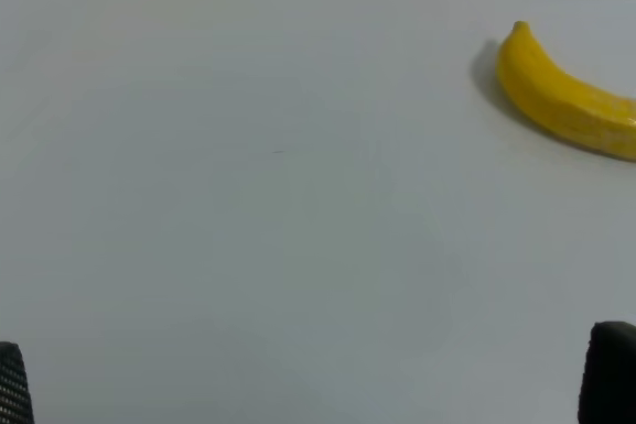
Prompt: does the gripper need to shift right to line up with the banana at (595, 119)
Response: yes

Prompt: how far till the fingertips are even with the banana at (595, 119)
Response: 33 centimeters

